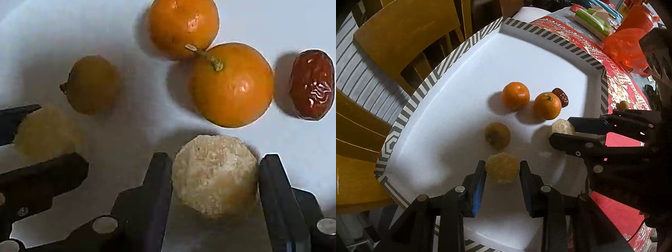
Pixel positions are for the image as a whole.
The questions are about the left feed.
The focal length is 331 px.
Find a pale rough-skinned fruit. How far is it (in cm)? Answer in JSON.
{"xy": [215, 183], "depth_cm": 11.3}
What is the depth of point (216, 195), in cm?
11.2
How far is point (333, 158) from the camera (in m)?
0.127
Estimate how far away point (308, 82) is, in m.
0.126
